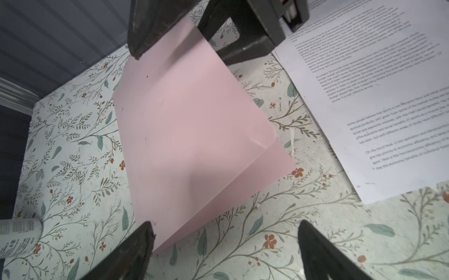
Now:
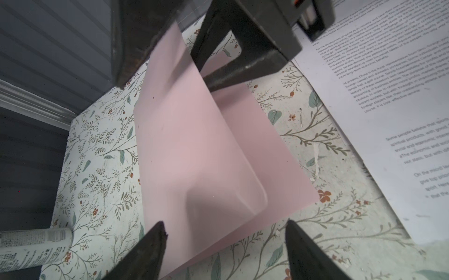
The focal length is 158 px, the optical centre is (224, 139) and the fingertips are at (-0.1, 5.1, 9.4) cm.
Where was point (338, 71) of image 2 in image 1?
[312, 66]
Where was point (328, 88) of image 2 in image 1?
[304, 80]
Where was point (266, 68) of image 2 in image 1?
[258, 50]
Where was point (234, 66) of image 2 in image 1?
[233, 47]
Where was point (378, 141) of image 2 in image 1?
[341, 126]
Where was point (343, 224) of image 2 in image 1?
[312, 194]
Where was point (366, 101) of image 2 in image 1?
[333, 92]
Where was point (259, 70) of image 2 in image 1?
[253, 52]
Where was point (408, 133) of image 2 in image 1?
[363, 119]
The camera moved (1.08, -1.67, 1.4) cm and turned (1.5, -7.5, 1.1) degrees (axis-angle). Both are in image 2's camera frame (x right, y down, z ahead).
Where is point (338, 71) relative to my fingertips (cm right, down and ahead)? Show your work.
In image 1: (312, 66)
Lens distortion: small
Corrected for the turn = (312, 66) rotated by (-1.5, 7.5, -1.1) degrees = (338, 63)
Parallax in y = 63 - 71 = -8 px, too small to triangulate
Estimated depth ≈ 21.9 cm
Right of the camera ≈ 15.8 cm
Down from the camera ≈ -8.9 cm
From the fingertips = (right, down, depth) - fingertips = (15.8, -8.9, 21.9) - (-0.1, 5.1, 9.4) = (15.9, -14.0, 12.5) cm
If I closed now, would that point be between the fingertips? no
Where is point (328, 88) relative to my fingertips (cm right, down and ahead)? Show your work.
In image 1: (304, 80)
Lens distortion: small, but non-square pixels can throw off triangulation
Estimated depth ≈ 21.6 cm
Right of the camera ≈ 14.2 cm
Down from the camera ≈ -6.6 cm
From the fingertips = (right, down, depth) - fingertips = (14.2, -6.6, 21.6) - (-0.1, 5.1, 9.4) = (14.3, -11.7, 12.2) cm
If I closed now, would that point be between the fingertips? no
